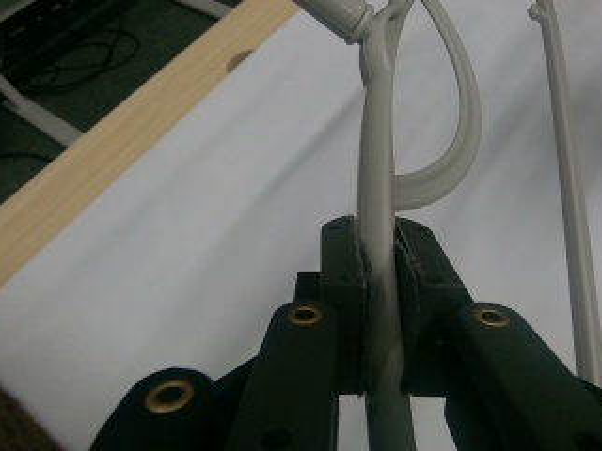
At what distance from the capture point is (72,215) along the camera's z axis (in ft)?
1.25

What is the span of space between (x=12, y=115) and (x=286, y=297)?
5.396 ft

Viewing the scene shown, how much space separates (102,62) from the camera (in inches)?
63.36

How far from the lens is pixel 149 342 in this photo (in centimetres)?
28.7

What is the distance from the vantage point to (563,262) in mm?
268

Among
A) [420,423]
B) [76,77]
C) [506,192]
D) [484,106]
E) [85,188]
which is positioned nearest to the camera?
[420,423]

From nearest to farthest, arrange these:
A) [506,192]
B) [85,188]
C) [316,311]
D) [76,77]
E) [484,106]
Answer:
[316,311], [506,192], [484,106], [85,188], [76,77]

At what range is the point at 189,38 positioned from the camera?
161.5cm

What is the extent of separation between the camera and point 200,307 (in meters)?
0.29

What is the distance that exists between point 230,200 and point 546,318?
0.807 ft

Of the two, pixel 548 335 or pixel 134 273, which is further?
pixel 134 273

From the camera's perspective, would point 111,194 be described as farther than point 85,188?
No

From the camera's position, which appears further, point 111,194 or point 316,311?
point 111,194

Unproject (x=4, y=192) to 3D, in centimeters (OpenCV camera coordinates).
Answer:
(-92.2, -10.3, 134.5)

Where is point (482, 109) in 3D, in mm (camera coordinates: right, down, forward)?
(159, -101, 343)

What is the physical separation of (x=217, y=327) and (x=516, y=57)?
0.36 metres

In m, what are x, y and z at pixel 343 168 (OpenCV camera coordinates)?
(0.035, -0.047, 0.335)

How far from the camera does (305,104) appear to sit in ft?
1.24

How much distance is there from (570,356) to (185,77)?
43.7 cm

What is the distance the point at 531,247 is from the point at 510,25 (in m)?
0.25

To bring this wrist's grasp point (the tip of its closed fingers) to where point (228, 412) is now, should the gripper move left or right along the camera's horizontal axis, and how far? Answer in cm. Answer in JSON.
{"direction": "left", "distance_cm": 3.1}

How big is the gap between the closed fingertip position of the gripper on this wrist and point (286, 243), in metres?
0.20

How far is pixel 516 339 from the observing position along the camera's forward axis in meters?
0.06

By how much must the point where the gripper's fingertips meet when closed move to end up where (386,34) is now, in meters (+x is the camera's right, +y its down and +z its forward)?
(0.012, -0.078, 0.039)

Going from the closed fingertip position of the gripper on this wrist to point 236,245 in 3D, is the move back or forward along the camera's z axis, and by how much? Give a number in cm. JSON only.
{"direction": "forward", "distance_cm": 20.3}

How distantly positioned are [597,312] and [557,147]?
5.26 inches

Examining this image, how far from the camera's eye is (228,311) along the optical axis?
0.29m
